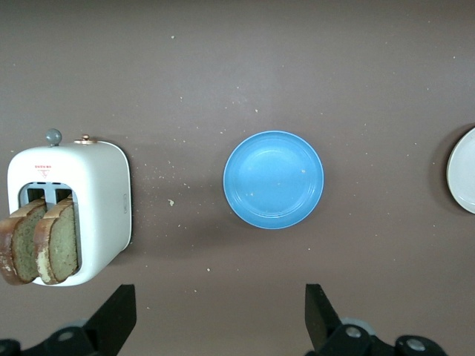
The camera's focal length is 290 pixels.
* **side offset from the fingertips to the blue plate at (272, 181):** right by 8 cm
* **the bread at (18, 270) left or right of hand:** left
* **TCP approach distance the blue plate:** 43 cm
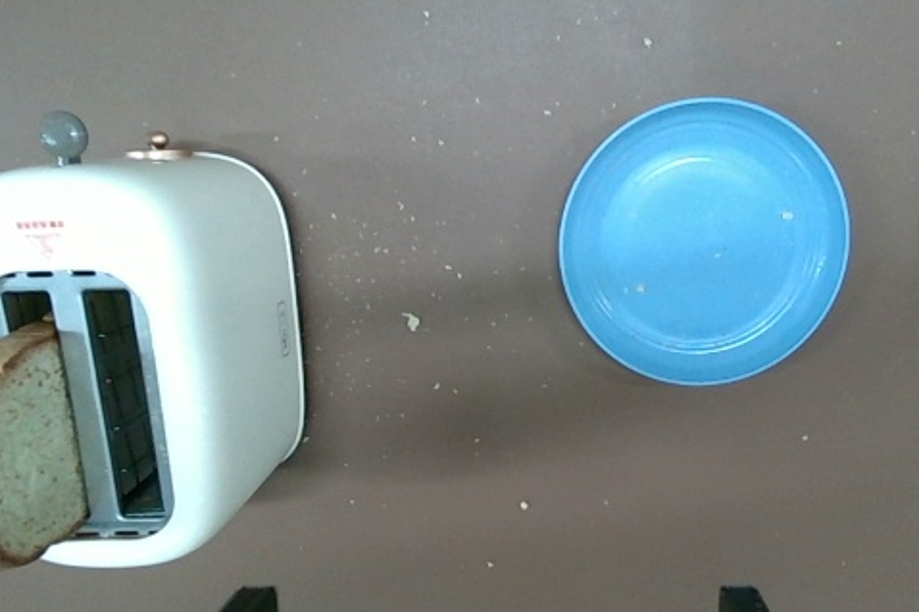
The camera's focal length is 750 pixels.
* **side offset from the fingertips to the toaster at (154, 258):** left by 19 cm
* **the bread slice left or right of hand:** left
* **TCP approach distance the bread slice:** 18 cm
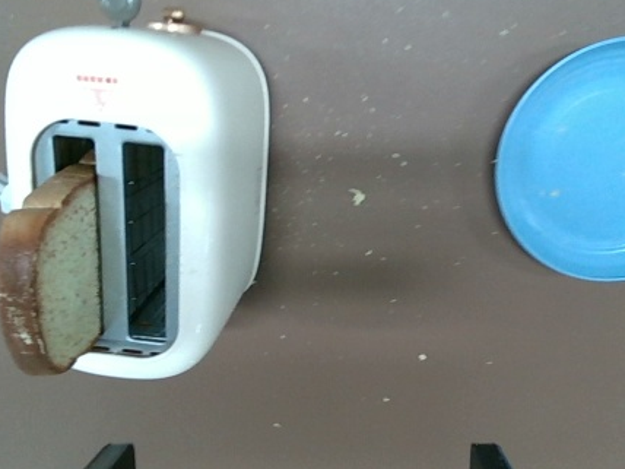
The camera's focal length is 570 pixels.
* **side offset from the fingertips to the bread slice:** left by 14 cm
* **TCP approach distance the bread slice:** 13 cm
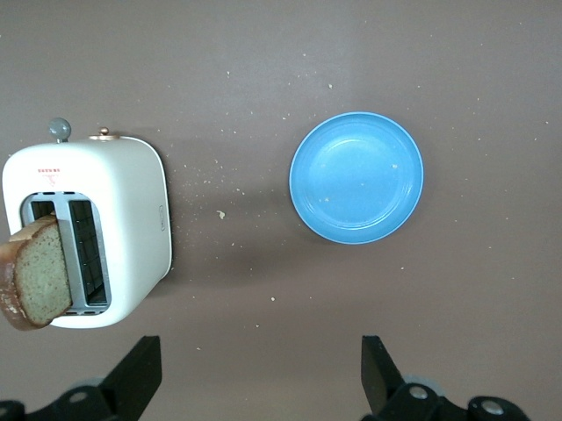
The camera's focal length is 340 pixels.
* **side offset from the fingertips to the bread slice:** left by 24 cm
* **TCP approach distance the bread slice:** 18 cm
